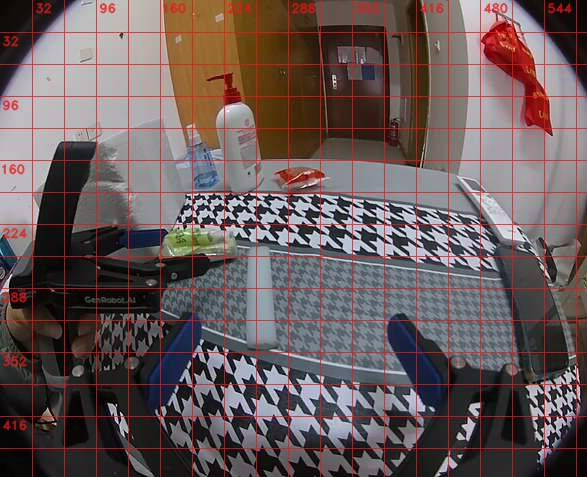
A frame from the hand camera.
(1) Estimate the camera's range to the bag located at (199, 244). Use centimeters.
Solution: 21.0
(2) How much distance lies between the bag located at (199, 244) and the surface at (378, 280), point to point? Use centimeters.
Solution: 17.4
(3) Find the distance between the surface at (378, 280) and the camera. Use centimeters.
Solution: 19.2
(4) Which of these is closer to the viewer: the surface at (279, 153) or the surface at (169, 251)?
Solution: surface at (169, 251)
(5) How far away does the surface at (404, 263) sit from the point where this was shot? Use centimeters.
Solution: 20.3
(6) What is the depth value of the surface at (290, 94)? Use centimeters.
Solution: 178.4
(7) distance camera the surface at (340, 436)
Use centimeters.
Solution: 10.0
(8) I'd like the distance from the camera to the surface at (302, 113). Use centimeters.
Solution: 216.6
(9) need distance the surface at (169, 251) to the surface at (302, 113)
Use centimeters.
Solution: 249.4
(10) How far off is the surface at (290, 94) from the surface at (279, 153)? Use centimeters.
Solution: 68.4
